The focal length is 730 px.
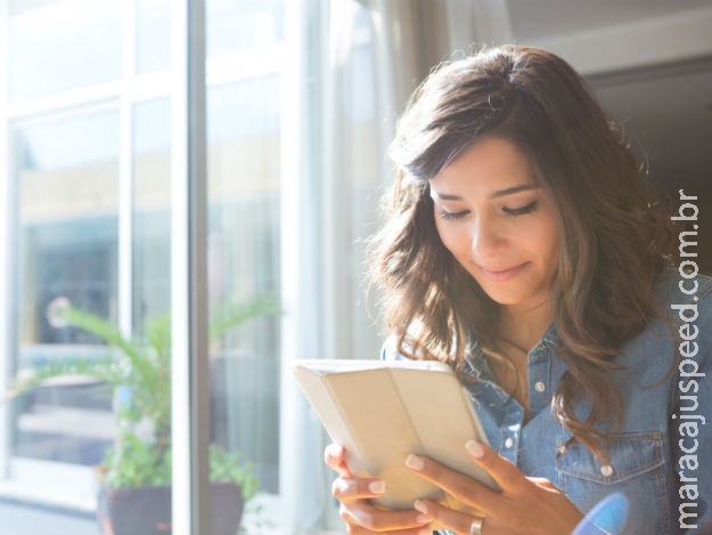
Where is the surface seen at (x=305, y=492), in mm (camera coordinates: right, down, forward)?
(-142, 635, 2055)

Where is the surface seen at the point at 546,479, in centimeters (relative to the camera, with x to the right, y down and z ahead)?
(21, 23, 79)

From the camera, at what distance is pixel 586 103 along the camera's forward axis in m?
0.86

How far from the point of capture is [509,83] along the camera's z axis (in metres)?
0.86

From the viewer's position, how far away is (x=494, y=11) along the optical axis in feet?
4.50

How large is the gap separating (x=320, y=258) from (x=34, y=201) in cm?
82

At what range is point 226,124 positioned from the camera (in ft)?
7.13

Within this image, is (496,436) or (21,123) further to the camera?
(21,123)

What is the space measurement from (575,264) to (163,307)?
4.85ft

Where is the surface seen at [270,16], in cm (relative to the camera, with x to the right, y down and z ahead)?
(-26, -76, 220)

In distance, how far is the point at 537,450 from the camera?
34.8 inches

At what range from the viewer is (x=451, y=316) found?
1.00 meters

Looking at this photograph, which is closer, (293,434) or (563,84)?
(563,84)

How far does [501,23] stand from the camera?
1.35m

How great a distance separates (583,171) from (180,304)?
1.09 m

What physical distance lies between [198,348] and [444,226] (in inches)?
34.0

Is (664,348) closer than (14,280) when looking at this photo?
Yes

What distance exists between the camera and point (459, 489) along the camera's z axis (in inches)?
26.6

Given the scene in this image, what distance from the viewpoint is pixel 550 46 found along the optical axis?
1.23 m

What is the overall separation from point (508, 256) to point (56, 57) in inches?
66.3

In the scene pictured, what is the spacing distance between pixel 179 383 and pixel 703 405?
1.20m
